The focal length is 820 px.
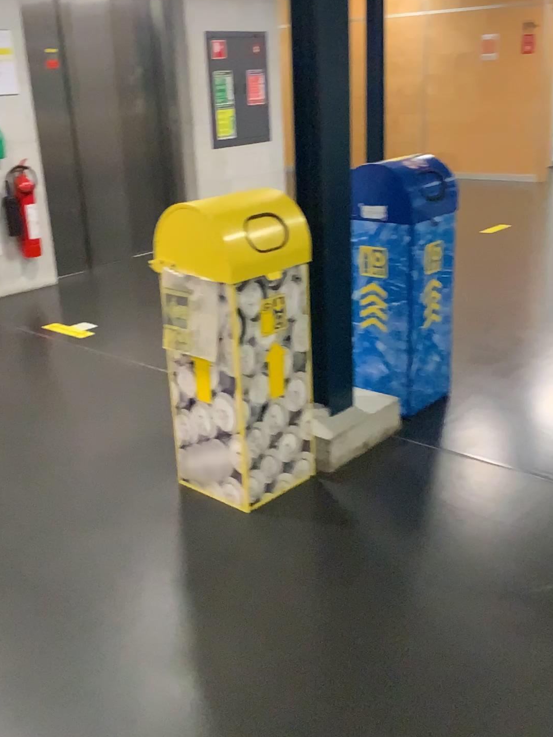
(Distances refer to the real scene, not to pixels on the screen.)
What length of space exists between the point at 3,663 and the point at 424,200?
226 centimetres

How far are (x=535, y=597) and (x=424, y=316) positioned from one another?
1369 millimetres

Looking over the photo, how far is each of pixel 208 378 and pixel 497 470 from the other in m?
1.13

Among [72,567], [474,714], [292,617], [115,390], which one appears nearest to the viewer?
[474,714]

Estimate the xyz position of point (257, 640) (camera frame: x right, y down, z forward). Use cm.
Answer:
(-5, 73, 222)

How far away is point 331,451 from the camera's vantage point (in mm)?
3152

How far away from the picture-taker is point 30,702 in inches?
80.2

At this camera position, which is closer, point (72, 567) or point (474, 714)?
point (474, 714)

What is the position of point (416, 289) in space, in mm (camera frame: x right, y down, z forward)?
(585, -330, 3422)

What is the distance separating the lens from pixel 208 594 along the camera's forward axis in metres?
2.42

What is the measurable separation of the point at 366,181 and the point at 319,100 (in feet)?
1.66

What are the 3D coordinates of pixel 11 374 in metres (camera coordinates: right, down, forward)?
(-1.38, 0.03, 4.26)

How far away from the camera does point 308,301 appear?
3.14 meters

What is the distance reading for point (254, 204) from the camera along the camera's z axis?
269cm

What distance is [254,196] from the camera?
269 centimetres

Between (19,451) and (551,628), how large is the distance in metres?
2.18

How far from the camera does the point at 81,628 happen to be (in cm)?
229

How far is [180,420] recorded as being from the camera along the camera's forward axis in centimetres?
295

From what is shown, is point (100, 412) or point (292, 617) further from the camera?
point (100, 412)

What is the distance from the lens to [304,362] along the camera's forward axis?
2985mm

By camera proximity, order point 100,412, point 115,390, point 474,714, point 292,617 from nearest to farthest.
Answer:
point 474,714 → point 292,617 → point 100,412 → point 115,390

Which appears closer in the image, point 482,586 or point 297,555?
point 482,586

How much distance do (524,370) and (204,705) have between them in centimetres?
255
